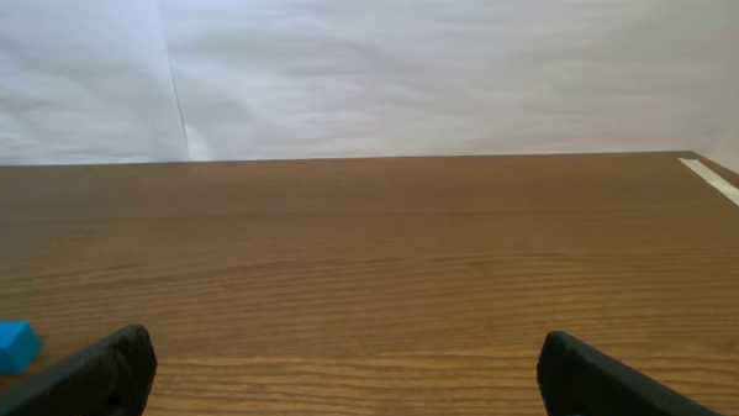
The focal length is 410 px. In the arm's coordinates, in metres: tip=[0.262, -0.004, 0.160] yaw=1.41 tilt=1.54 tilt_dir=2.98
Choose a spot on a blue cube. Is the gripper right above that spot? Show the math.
Blue cube: pixel (6, 347)
Where the gripper would land: below the picture
Offset right in the picture ≈ -0.249 m
Offset up in the picture ≈ 0.133 m
Picture right, in the arm's axes = (cos(yaw), sin(yaw)) = (cos(1.41), sin(1.41)) = (0.160, 0.987)
Picture up, in the arm's axes = (-sin(yaw), cos(yaw)) = (-0.987, 0.160)
Move = offset right · picture right + offset up · picture up = -0.249 · (0.160, 0.987) + 0.133 · (-0.987, 0.160) = (-0.171, -0.224) m
New position = tip + move = (0.262, -0.004) + (-0.171, -0.224) = (0.091, -0.228) m
Distance to move = √((-0.171)² + (-0.224)²) = 0.282 m
Lined up (within 0.02 m)? 0.282 ≥ 0.02, so no
